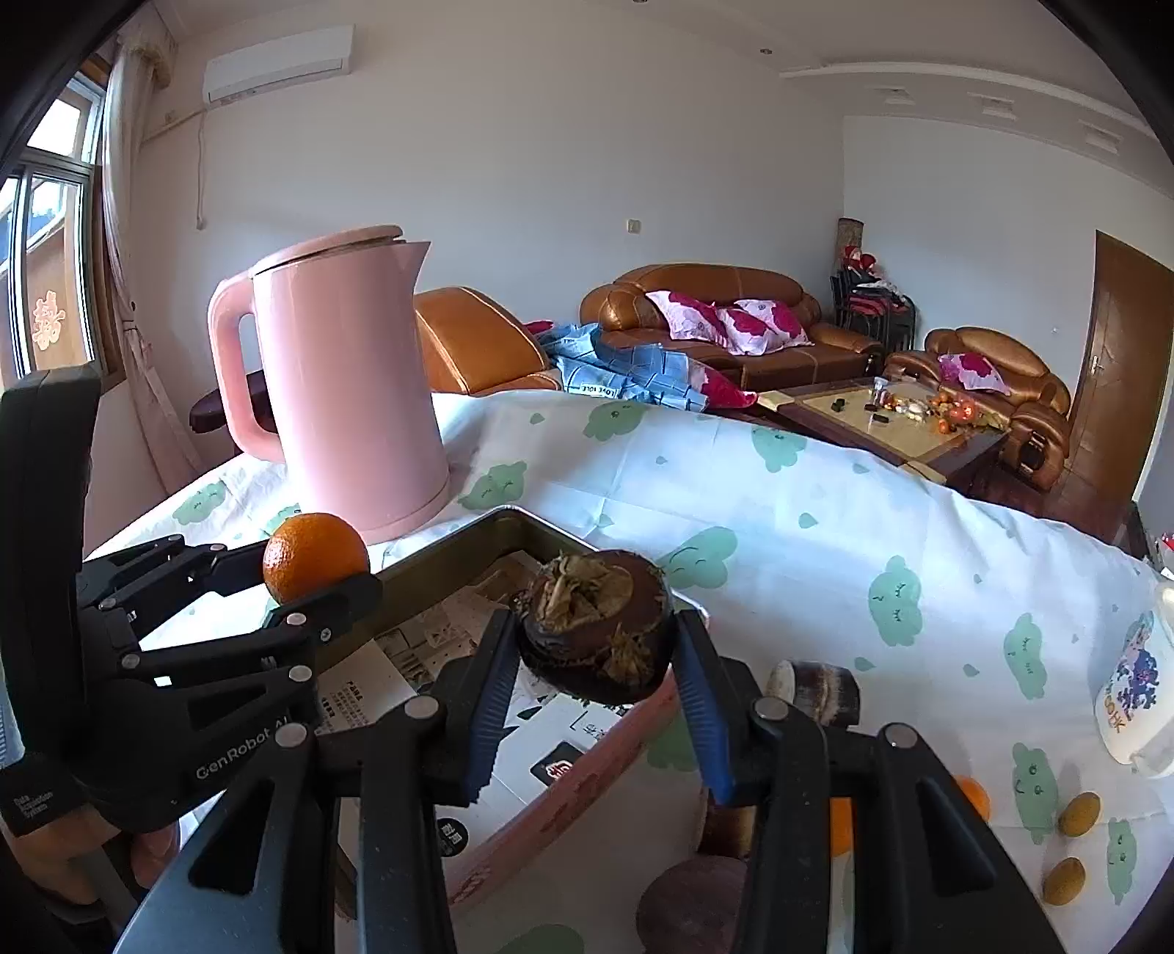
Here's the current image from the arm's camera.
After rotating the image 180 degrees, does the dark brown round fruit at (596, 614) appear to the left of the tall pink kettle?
Yes
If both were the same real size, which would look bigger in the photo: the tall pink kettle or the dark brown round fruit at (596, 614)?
The dark brown round fruit
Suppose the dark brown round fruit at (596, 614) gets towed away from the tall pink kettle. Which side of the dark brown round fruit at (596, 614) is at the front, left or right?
Right
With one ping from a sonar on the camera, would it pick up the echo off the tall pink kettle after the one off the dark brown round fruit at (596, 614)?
Yes
